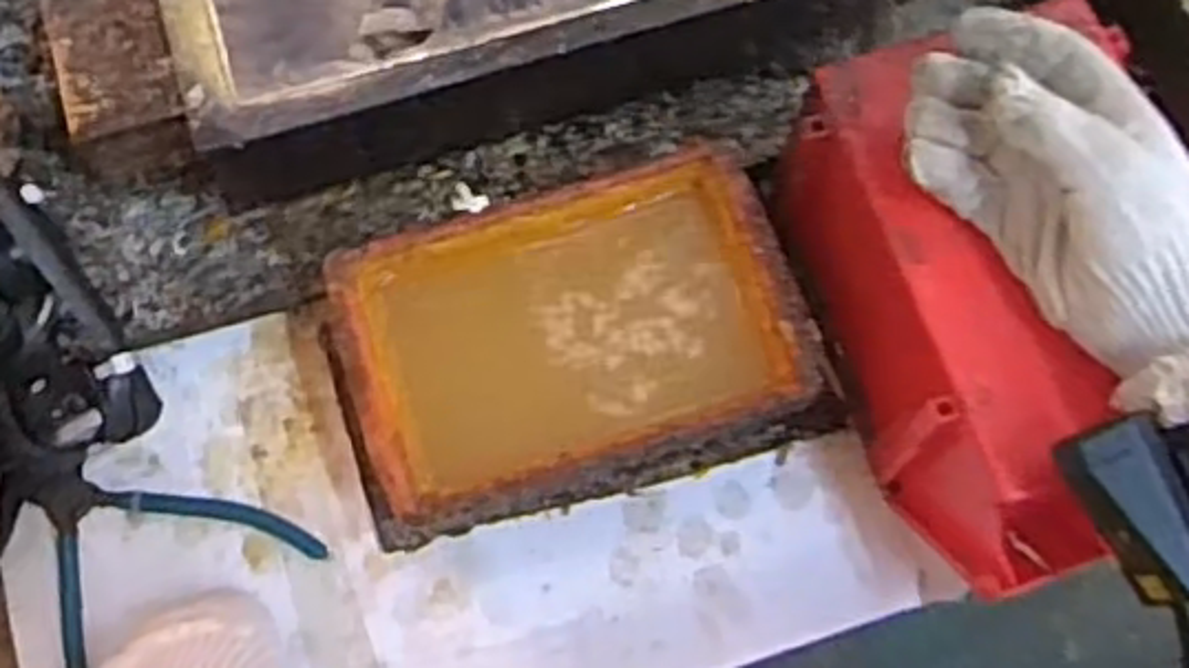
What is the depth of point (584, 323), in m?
0.557
